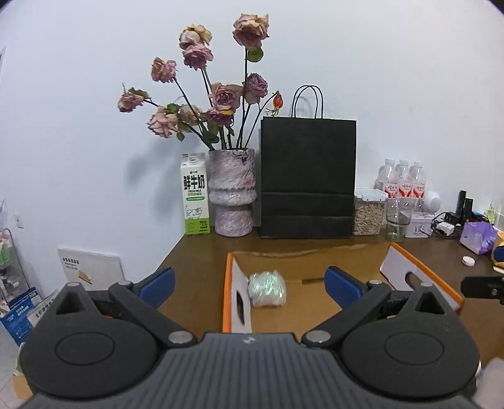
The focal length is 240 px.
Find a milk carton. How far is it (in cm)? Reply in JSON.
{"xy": [193, 169], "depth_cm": 63.6}
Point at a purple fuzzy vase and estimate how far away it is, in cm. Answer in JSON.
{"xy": [231, 185], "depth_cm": 61.2}
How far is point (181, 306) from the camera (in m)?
0.369
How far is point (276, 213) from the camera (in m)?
0.635
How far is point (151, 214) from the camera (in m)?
0.792
